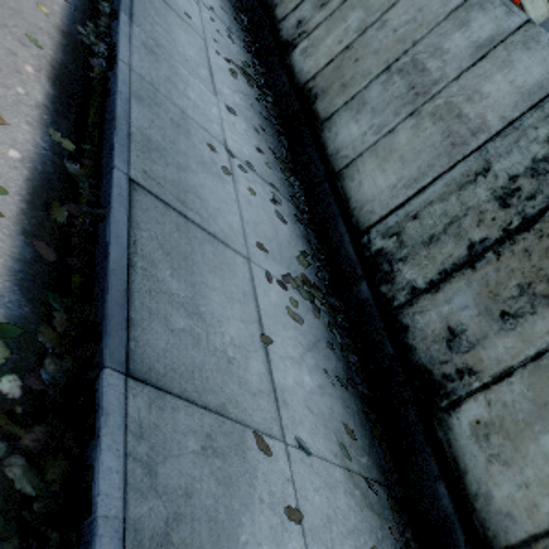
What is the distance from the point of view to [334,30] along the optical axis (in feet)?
31.2

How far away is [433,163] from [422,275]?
1.45m

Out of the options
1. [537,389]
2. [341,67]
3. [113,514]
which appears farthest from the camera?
[341,67]

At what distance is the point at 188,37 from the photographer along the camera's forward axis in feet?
26.8

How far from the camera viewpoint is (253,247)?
563 cm

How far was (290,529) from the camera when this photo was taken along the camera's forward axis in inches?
140

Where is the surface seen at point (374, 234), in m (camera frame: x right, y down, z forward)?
(1.16, -0.46, 6.66)

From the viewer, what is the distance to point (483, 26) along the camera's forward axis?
708 cm

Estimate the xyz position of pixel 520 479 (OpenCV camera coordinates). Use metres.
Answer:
(1.87, 1.55, 4.35)

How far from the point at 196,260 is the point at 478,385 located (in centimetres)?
259

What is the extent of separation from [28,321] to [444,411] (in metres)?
3.45

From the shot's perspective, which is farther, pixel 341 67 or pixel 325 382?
pixel 341 67

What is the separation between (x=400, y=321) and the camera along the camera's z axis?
5826 millimetres

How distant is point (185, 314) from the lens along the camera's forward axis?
406cm

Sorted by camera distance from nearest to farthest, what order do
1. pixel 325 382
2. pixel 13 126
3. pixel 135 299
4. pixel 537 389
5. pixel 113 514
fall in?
1. pixel 113 514
2. pixel 135 299
3. pixel 13 126
4. pixel 537 389
5. pixel 325 382

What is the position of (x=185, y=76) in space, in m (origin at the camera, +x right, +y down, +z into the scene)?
(-1.04, -2.35, 7.07)

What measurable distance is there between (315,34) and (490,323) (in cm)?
664

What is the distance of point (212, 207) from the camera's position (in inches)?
215

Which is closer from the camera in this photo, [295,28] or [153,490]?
[153,490]

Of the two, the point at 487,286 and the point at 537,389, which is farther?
the point at 487,286

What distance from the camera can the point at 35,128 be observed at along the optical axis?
439 centimetres

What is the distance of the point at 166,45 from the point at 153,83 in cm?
136

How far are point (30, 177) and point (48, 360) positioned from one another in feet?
4.66
